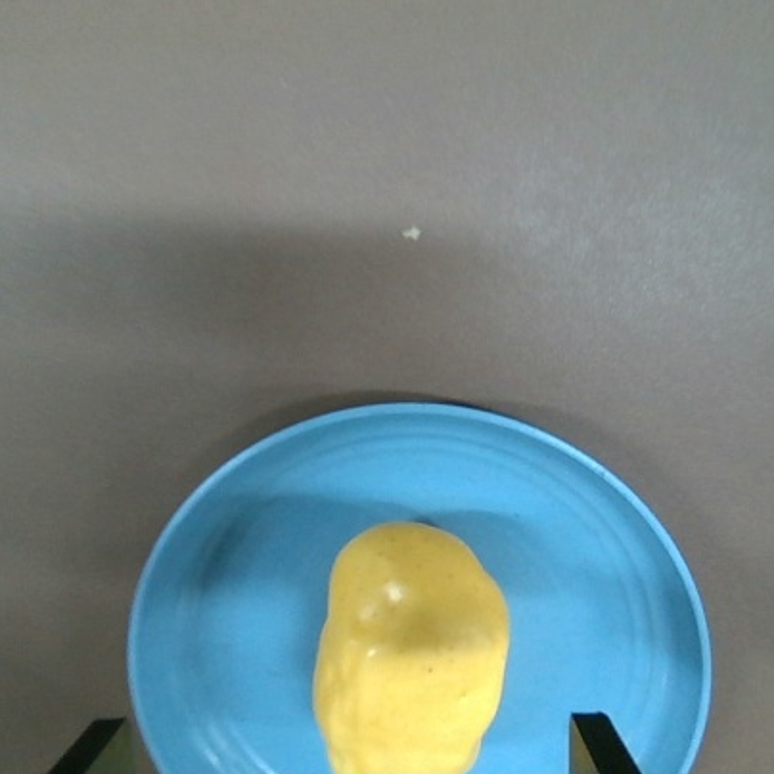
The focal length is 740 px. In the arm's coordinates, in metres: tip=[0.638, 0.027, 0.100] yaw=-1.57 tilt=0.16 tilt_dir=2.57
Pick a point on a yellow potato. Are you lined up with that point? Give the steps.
Yellow potato: at (416, 638)
Spot straight below the gripper: (373, 639)
Error right in the image ≈ 0.012 m
Error up in the image ≈ -0.001 m
Image right, in the arm's axes = (cos(yaw), sin(yaw)) = (cos(-1.57), sin(-1.57)) = (0.001, -1.000)
Image up, in the arm's axes = (-sin(yaw), cos(yaw)) = (1.000, 0.001)
Move = error right · image right + error up · image up = 0.012 · (0.001, -1.000) + (-0.001) · (1.000, 0.001) = (-0.001, -0.012) m
Goal = tip + move = (0.638, 0.027) + (-0.001, -0.012) = (0.637, 0.015) m
Distance to move = √((-0.001)² + (-0.012)²) = 0.012 m
Lined up (within 0.02 m)? 0.012 < 0.02, so yes
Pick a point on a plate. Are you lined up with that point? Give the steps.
Plate: at (591, 573)
Spot straight below the gripper: (373, 639)
Error right in the image ≈ 0.066 m
Error up in the image ≈ 0.002 m
Image right, in the arm's axes = (cos(yaw), sin(yaw)) = (cos(-1.57), sin(-1.57)) = (0.001, -1.000)
Image up, in the arm's axes = (-sin(yaw), cos(yaw)) = (1.000, 0.001)
Move = error right · image right + error up · image up = 0.066 · (0.001, -1.000) + 0.002 · (1.000, 0.001) = (0.002, -0.066) m
Goal = tip + move = (0.638, 0.027) + (0.002, -0.066) = (0.640, -0.039) m
Distance to move = √(0.002² + (-0.066)²) = 0.066 m
Lined up (within 0.02 m)? 0.066 ≥ 0.02, so no
